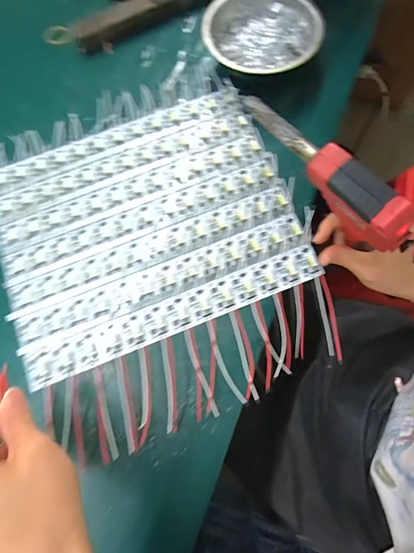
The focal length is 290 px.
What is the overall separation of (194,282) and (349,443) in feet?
0.847

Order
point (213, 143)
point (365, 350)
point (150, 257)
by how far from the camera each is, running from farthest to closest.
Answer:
1. point (365, 350)
2. point (213, 143)
3. point (150, 257)

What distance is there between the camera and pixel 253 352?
0.854 feet

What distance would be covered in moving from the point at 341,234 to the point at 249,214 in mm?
94

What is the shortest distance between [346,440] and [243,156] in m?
0.342

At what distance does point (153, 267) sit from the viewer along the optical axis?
0.947ft

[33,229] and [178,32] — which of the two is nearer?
[33,229]

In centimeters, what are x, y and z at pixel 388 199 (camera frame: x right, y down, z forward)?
(12.6, -5.3, 19.4)

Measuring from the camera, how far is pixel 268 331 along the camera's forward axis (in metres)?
0.268

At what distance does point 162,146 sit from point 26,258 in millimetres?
186

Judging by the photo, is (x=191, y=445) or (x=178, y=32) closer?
(x=191, y=445)

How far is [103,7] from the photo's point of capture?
0.405 metres

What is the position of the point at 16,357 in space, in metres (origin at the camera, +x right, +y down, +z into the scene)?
(-0.177, 0.075, 0.274)

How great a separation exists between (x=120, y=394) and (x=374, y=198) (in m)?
0.261

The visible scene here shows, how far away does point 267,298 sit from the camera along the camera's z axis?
274mm

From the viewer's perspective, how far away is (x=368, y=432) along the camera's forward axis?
308 mm

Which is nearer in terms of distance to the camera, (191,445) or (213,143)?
(191,445)

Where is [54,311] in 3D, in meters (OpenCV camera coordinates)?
(-0.148, 0.034, 0.286)

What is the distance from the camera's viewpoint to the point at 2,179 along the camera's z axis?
1.079ft

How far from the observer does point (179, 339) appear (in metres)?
0.269

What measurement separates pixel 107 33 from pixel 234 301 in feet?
1.243

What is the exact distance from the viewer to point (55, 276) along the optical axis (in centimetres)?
29.4

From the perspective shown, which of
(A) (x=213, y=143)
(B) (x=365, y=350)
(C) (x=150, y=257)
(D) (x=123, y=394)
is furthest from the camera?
(B) (x=365, y=350)
